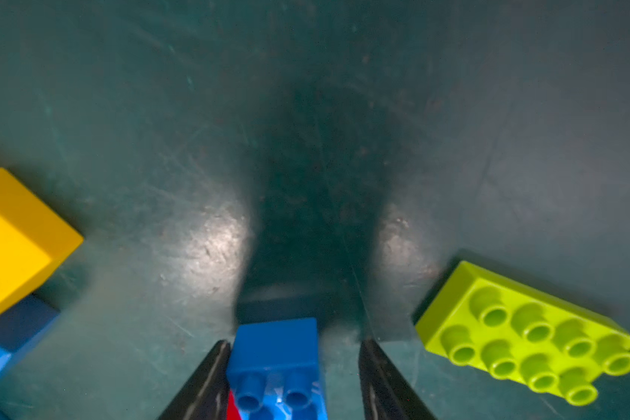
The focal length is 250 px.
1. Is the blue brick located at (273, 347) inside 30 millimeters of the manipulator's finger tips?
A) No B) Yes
B)
